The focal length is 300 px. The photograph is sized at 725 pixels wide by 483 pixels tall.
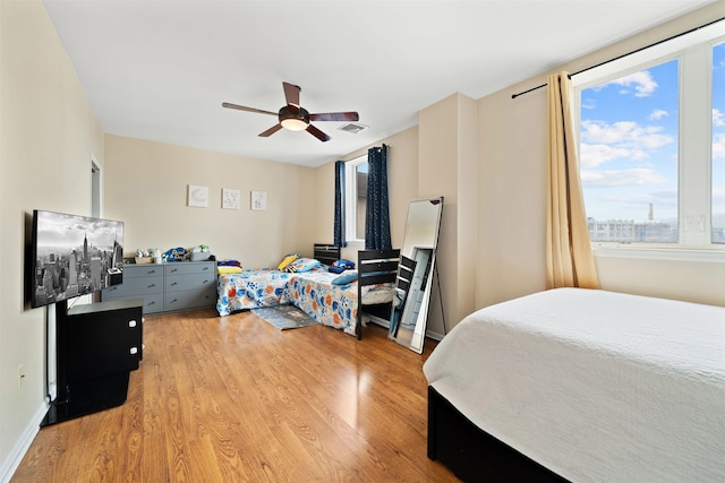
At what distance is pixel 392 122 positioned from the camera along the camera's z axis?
3.71 m

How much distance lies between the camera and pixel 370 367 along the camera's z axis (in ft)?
8.24

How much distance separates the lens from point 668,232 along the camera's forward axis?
6.75 ft

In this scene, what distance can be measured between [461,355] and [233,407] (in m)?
1.52

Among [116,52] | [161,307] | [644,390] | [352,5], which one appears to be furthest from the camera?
[161,307]

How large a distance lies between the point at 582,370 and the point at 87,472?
7.20 ft

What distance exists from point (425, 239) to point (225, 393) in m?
2.24

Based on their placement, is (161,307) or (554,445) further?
(161,307)

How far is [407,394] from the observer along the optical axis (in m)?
2.08

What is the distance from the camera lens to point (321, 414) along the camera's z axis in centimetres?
185

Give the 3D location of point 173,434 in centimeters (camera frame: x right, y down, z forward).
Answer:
(-106, 109, 167)

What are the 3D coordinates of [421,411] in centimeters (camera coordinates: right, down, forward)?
(38, 108, 187)

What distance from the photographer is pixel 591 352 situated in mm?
1032

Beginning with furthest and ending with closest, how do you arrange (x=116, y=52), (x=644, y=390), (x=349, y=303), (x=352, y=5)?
(x=349, y=303)
(x=116, y=52)
(x=352, y=5)
(x=644, y=390)

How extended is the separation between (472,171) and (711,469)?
2682mm

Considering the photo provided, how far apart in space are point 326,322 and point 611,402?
2999 millimetres

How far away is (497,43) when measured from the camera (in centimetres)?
221

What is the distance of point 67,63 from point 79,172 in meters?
0.91

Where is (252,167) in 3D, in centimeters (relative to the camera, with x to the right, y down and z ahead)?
(-198, -132, 530)

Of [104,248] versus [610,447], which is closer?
[610,447]

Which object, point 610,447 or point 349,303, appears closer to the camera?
point 610,447

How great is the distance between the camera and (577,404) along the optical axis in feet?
3.29

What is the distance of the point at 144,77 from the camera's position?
2660 mm
